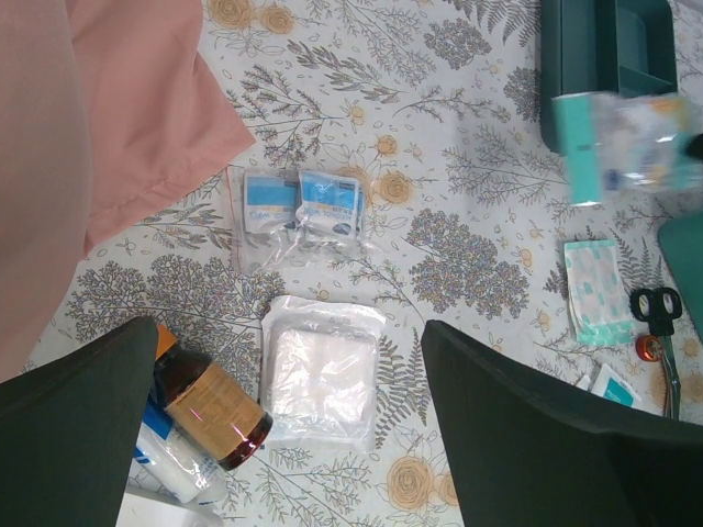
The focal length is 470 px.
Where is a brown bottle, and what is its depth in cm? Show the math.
Position in the image: (203, 397)
Endpoints: (175, 421), (223, 371)
Apparent span = sqrt((223 - 175)^2 + (421 - 371)^2) = 69 px
Real span: about 4.1 cm
Distance = focal length * real span / apparent span = 470 * 4.1 / 69 = 27.9 cm
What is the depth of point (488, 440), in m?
0.100
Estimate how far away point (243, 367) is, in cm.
34.2
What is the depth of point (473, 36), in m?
0.463
